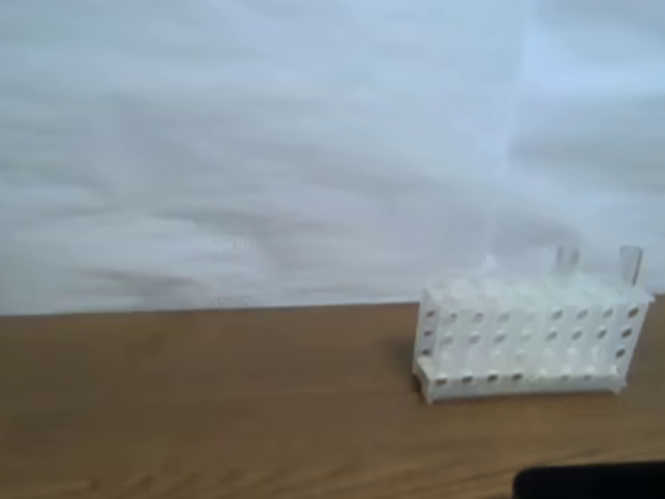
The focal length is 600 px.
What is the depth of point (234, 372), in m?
0.542
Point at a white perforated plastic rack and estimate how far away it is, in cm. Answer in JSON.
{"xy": [516, 334], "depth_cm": 48.8}
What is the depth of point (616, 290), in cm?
49.7
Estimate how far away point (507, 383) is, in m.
0.511
